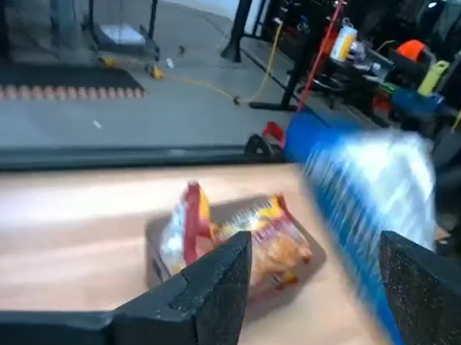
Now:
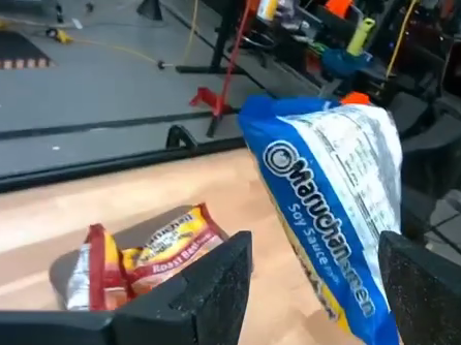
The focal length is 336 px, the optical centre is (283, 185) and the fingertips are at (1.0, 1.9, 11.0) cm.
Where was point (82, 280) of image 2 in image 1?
[177, 229]
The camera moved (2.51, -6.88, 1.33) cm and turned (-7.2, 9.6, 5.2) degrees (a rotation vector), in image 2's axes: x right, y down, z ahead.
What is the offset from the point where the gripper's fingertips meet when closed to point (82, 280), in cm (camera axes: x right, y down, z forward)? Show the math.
Match in image 1: (177, 229)
Lens distortion: small
Corrected for the turn = (177, 229) rotated by (7.2, -9.6, -5.2) degrees = (115, 201)
Disparity in y = 201 - 280 = -79 px
Pixels from centre = 201 - 185 = 16 px
Depth = (focal length * move down - pixels from centre * move ahead) / disparity = (336 * (-6.88) - 16 * 1.33) / (-79) = (-2311.68 - 21.28) / (-79) = -2332.96 / (-79) = 29.5 cm
Right of the camera ≈ -17.9 cm
Down from the camera ≈ 8.5 cm
Offset = (right, down, depth) - fingertips = (-17.9, 8.5, 29.5) - (1.0, 1.9, 11.0) = (-18.9, 6.6, 18.5) cm
Between the fingers? no
